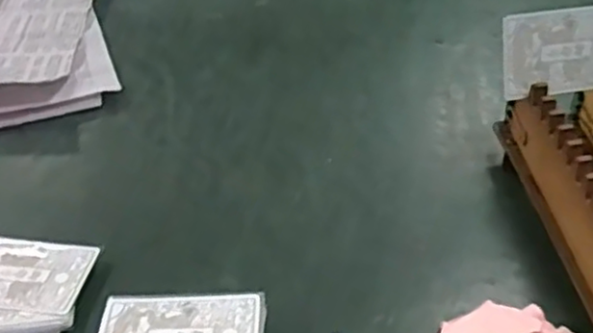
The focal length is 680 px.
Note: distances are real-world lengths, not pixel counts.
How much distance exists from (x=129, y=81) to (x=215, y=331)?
292 mm

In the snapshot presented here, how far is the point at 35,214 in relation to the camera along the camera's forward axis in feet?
1.576

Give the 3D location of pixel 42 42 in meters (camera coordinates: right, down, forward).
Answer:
(-0.223, -0.108, 0.631)

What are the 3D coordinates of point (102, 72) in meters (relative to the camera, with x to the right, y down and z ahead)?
(-0.164, -0.079, 0.601)

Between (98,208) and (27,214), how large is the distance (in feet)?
0.160

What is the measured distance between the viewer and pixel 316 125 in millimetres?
539

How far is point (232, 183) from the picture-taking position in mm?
496

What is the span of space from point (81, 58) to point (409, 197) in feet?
1.054

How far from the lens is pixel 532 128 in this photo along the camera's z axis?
448 mm

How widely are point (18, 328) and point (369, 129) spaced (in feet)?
0.912

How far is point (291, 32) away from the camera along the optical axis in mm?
643

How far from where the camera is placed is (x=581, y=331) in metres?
0.380

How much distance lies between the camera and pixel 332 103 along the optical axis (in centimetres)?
55.4

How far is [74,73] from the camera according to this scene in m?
0.598

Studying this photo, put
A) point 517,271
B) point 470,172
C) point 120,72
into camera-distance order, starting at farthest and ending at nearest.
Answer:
point 120,72 > point 470,172 > point 517,271

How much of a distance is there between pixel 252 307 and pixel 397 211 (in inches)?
5.34

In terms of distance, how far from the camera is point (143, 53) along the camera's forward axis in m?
0.624

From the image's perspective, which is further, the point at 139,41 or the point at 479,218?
the point at 139,41

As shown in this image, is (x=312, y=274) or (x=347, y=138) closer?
(x=312, y=274)

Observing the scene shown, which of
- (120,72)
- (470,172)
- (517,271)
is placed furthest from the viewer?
(120,72)

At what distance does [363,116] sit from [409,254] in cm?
14.1

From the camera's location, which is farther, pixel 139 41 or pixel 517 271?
pixel 139 41

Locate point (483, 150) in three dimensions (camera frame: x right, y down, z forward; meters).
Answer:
(0.141, -0.012, 0.505)
